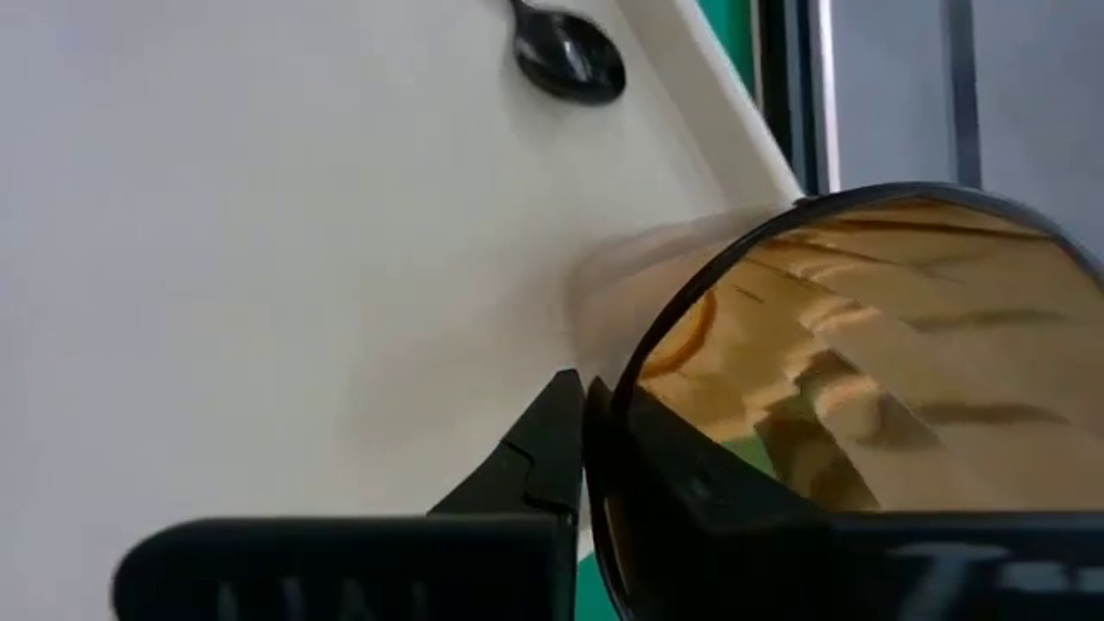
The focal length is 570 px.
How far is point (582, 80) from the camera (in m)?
0.227
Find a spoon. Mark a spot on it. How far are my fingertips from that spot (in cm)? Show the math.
Where the fingertips would meet: pixel (601, 402), depth ~ 10.9 cm
Spoon: pixel (570, 54), depth ~ 22.7 cm
Forward = object depth - fingertip depth = 22.7 - 10.9 = 11.8 cm
Right of the fingertips ~ -0.1 cm
Down from the fingertips ~ -12.0 cm
Total distance = sqrt(forward**2 + right**2 + down**2) = sqrt(11.8**2 + (-0.1)**2 + (-12.0)**2) = 16.8 cm
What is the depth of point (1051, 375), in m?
0.109
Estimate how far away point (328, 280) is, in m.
0.216
